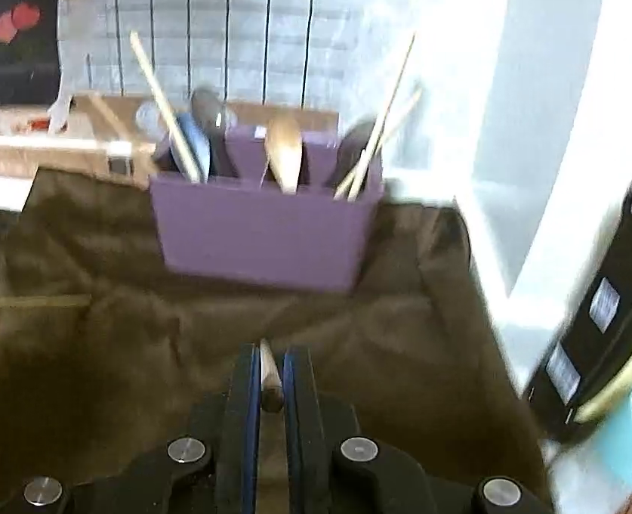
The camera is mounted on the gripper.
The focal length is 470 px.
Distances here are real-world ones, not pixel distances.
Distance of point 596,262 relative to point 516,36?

0.205 m

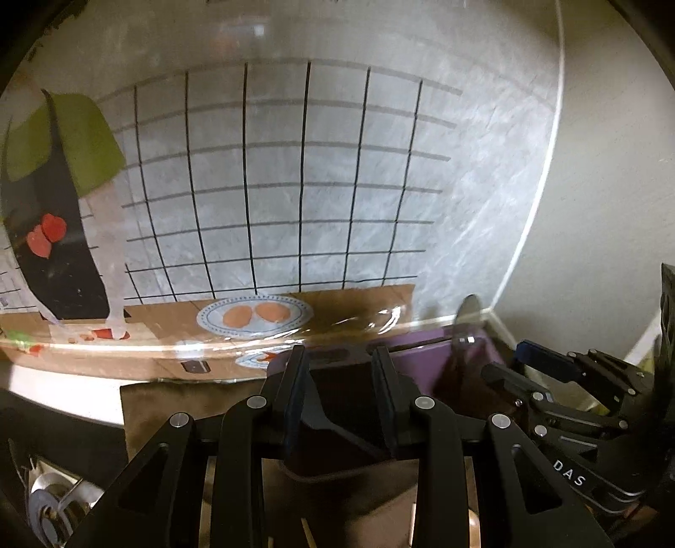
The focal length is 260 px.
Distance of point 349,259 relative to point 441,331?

0.103 m

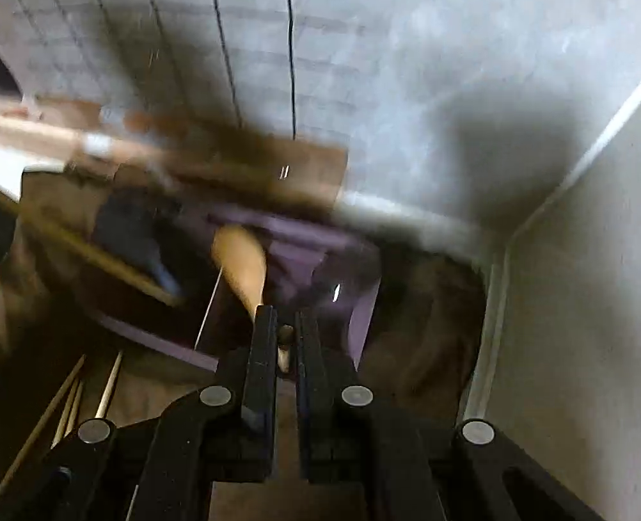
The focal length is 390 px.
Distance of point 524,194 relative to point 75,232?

0.404 m

